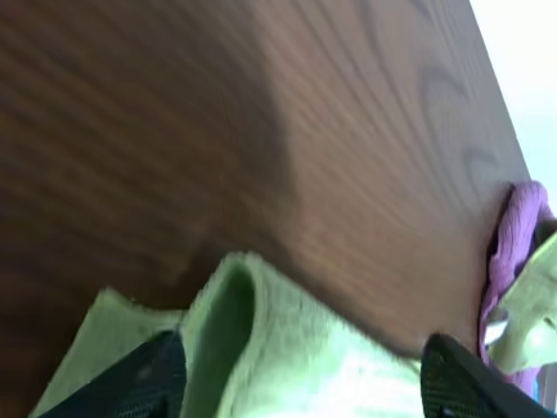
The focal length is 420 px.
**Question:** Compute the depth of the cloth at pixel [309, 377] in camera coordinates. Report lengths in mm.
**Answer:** Depth: 131mm.

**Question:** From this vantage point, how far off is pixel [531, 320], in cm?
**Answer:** Pixel [531, 320] sits about 36cm away.

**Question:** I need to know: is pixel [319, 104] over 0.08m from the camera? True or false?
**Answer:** true

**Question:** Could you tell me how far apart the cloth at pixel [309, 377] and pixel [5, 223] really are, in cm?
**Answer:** Estimated: 9cm.

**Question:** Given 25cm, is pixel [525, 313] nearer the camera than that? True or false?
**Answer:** false

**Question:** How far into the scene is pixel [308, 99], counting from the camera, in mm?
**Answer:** Looks like 163mm.

